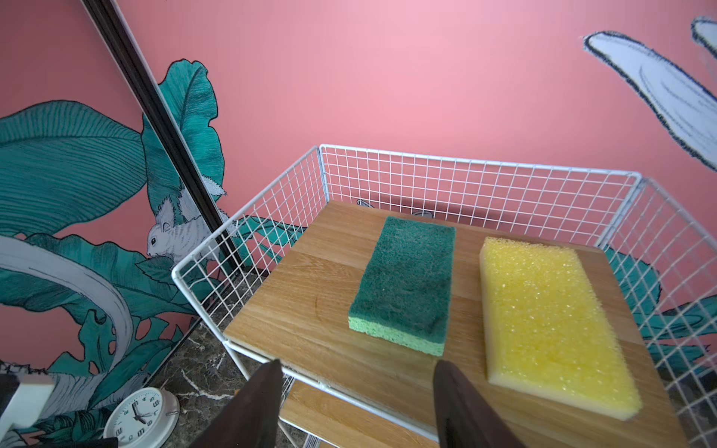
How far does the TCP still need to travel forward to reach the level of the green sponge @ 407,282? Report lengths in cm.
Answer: 9.8 cm
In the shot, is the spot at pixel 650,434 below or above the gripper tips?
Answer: below
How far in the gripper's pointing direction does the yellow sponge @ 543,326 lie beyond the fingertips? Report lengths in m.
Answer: 0.058 m
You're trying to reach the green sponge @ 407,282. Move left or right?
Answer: right
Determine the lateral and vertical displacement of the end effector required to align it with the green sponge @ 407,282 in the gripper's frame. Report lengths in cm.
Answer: 4.0 cm right, 3.4 cm down
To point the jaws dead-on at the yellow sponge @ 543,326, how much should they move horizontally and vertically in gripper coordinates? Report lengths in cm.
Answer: 12.1 cm right, 3.6 cm down
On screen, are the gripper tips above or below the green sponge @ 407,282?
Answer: below
